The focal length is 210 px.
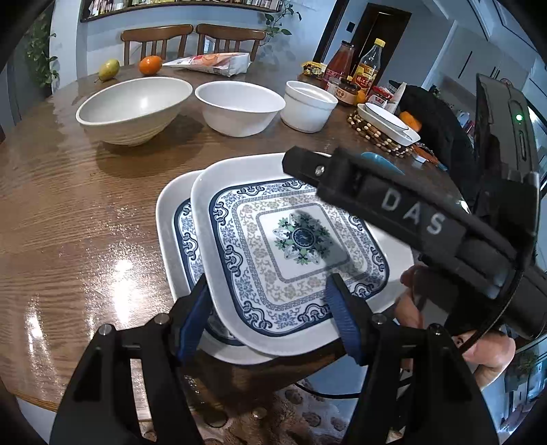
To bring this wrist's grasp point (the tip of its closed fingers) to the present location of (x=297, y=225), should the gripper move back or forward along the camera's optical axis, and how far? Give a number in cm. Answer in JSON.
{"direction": "forward", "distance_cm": 2.6}

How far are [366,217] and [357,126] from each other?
40.2cm

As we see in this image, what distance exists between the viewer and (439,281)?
0.258 feet

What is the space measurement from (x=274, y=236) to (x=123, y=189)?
0.145 metres

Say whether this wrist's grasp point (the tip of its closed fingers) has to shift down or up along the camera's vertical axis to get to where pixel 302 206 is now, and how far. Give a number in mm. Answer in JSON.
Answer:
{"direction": "up", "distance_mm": 48}

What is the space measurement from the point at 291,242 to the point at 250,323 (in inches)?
2.49

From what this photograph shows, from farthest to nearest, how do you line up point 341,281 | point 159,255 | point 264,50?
point 264,50 > point 159,255 > point 341,281

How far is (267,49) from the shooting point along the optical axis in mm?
1154

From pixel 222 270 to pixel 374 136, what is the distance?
0.389 metres

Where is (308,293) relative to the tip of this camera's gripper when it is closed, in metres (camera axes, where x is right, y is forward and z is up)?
(0.023, 0.001, -0.011)

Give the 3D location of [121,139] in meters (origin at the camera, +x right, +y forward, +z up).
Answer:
(-0.149, 0.152, 0.082)

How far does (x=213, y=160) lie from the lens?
8.20 inches

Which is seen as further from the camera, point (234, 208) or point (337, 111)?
point (337, 111)

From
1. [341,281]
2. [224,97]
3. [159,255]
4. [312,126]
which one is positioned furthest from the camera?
[312,126]

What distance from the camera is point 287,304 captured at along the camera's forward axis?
0.408ft

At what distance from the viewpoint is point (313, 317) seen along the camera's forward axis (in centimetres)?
12.2

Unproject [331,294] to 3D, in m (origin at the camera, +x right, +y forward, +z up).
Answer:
(0.032, 0.109, -0.040)

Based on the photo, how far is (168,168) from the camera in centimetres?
18.5

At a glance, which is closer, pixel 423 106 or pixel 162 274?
pixel 162 274

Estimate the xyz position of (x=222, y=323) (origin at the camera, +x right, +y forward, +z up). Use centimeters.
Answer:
(-3.1, 11.0, -5.9)

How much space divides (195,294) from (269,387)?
0.075 meters

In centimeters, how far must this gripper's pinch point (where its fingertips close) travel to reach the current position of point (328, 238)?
5.4

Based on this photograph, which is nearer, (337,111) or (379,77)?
(337,111)

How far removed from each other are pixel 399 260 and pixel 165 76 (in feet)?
1.866

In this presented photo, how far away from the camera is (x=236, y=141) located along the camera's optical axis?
0.785ft

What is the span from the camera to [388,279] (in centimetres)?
14.7

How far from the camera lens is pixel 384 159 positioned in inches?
10.55
